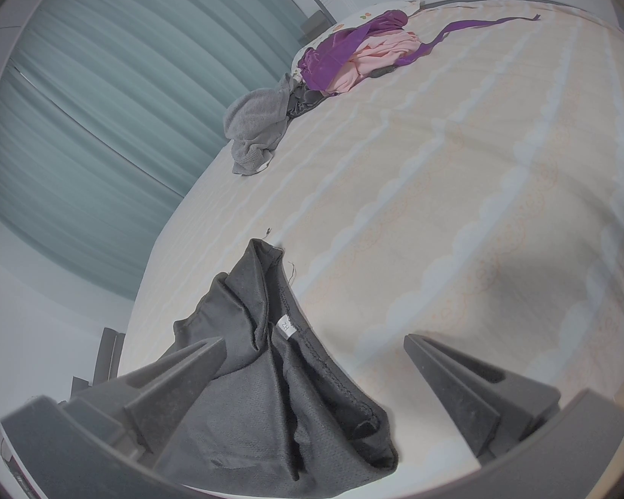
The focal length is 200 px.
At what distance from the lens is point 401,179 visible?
150 mm

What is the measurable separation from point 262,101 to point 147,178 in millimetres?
1490

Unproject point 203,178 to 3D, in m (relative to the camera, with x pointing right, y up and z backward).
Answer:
(-0.603, 0.389, -0.964)

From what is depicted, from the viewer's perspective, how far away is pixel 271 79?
1.121 m

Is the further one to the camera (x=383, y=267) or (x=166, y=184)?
(x=166, y=184)

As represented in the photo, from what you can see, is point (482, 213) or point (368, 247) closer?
point (482, 213)

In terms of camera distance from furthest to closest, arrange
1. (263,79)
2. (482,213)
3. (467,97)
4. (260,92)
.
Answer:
(263,79) > (260,92) > (467,97) > (482,213)

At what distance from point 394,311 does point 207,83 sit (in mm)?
1663

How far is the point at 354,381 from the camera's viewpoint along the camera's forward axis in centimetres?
10.5

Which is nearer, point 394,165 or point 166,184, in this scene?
point 394,165

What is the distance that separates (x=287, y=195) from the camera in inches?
9.87

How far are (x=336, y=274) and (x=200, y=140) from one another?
160.8cm

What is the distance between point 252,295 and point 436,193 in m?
0.177

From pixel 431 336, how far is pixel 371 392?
4.7 centimetres

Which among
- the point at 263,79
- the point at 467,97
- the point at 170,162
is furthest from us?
the point at 170,162

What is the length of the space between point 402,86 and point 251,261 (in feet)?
0.994

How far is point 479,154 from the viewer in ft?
0.364

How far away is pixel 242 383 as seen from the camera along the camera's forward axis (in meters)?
0.136

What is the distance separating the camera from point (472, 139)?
0.116 meters

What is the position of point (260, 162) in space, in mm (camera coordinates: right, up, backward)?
(-100, 168, -353)

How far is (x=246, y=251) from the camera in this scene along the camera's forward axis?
0.197 meters

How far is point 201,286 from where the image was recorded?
0.969 feet

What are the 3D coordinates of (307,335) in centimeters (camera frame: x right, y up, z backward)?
(-0.3, -6.4, -14.1)
